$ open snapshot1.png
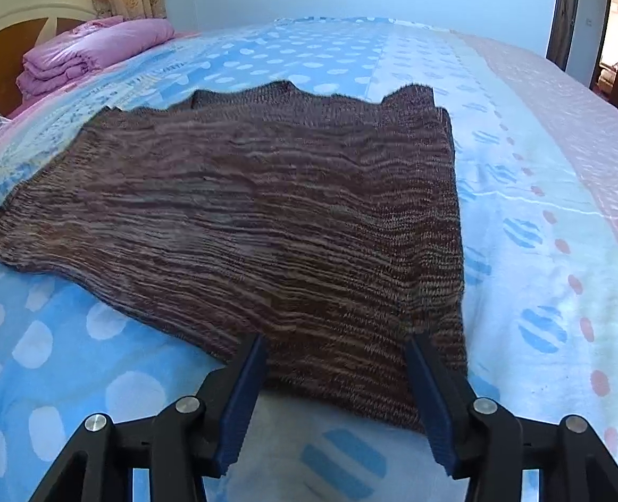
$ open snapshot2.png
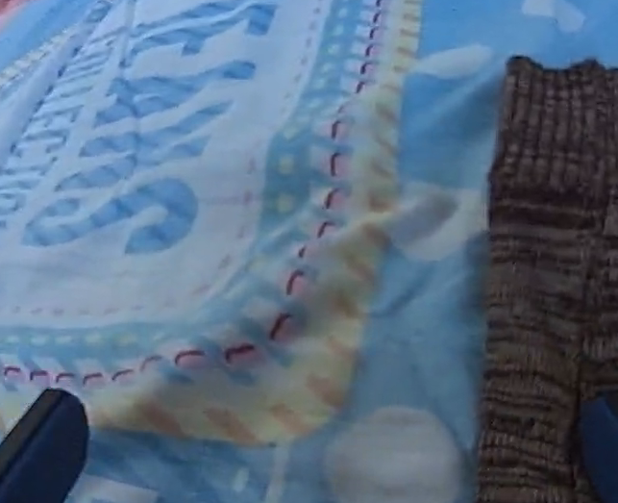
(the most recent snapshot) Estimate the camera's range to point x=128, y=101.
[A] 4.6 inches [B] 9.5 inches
[B] 9.5 inches
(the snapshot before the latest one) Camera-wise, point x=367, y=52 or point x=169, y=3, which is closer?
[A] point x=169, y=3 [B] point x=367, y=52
[B] point x=367, y=52
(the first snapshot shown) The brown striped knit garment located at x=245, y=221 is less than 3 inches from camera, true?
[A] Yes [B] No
[B] No
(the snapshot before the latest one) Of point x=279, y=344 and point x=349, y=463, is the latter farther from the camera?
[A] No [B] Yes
[A] No
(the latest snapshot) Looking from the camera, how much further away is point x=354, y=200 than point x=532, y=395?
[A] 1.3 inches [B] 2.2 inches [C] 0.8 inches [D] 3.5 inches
[B] 2.2 inches
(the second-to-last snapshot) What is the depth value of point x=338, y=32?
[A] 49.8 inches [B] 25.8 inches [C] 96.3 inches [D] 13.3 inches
[B] 25.8 inches
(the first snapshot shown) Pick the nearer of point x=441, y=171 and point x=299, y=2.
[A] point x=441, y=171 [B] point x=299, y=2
[A] point x=441, y=171
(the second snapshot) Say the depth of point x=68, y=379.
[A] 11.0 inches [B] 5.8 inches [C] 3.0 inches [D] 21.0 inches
[B] 5.8 inches
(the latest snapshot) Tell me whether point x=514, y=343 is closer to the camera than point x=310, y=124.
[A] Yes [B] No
[A] Yes
